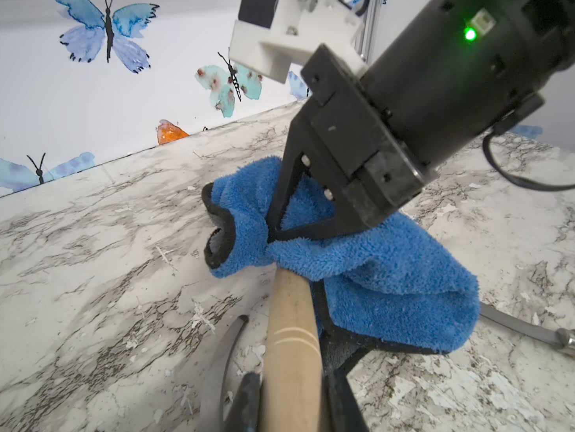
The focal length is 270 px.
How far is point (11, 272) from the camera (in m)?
0.258
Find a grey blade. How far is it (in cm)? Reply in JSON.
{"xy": [538, 333], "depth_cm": 20.7}
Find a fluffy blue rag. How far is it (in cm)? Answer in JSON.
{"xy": [402, 292], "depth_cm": 14.1}
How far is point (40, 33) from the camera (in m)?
0.331
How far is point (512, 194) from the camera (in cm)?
35.0
